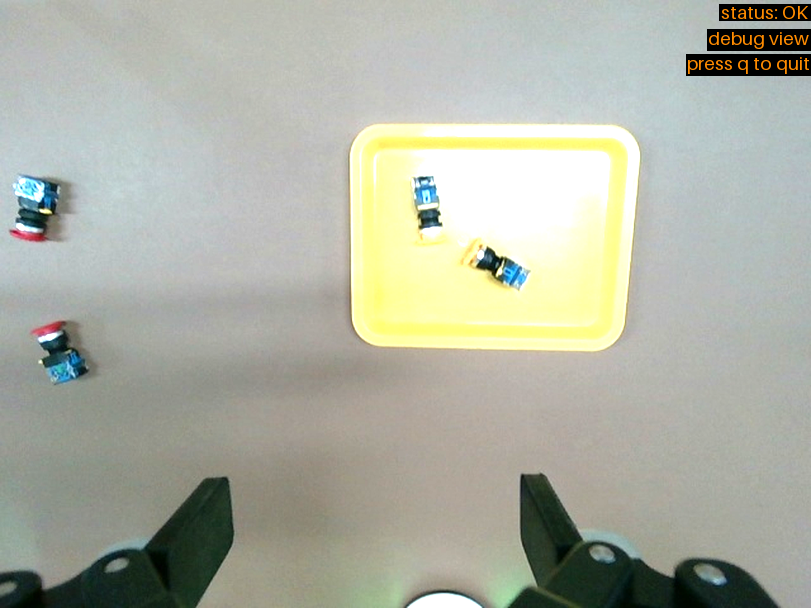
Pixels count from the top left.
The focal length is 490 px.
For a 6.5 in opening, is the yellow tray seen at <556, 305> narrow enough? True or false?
False
